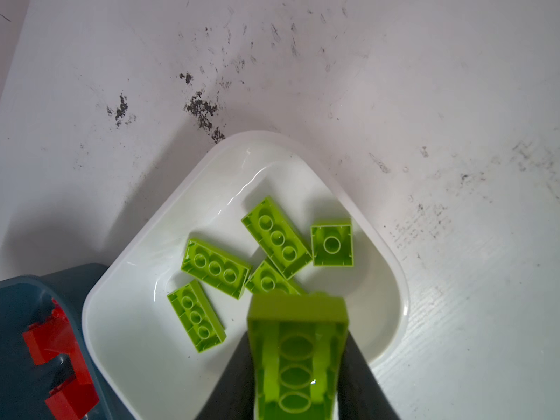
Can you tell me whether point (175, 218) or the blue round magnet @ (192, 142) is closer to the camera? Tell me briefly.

I can't see the blue round magnet here.

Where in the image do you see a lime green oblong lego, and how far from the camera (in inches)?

(298, 356), 3.1 in

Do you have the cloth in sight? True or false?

false

